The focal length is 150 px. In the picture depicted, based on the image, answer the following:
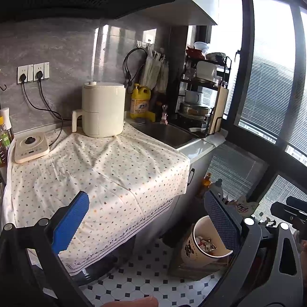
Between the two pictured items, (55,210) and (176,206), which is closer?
(55,210)

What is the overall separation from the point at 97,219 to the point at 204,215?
1073 millimetres

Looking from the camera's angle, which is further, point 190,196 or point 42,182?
point 190,196

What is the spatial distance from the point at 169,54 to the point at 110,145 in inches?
34.05

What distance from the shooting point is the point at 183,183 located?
64.5 centimetres

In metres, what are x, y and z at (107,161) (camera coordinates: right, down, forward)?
(-0.173, 0.029, 0.526)

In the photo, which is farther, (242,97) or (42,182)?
(242,97)

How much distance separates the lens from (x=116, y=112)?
2.127 feet

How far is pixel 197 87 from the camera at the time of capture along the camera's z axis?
3.448 ft

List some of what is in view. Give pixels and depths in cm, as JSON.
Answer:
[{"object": "small induction cooker", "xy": [31, 147], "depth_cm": 46.1}, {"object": "cloth-covered counter", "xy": [98, 169], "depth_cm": 46.9}, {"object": "yellow detergent bottle", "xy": [140, 100], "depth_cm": 93.0}, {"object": "cream air fryer", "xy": [103, 109], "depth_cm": 60.0}, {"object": "white trash bin", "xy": [195, 252], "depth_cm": 52.0}, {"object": "sink", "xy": [167, 133], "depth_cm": 100.1}]

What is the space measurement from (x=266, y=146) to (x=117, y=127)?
0.963 meters

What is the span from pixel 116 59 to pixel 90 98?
14.87 inches

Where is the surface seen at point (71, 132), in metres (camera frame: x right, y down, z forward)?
(-0.422, -0.109, 0.662)

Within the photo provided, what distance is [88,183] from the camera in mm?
405

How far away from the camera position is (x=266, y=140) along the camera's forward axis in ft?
2.520

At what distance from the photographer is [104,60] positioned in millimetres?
683

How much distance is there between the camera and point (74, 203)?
84 millimetres

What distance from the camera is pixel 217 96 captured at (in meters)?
0.718
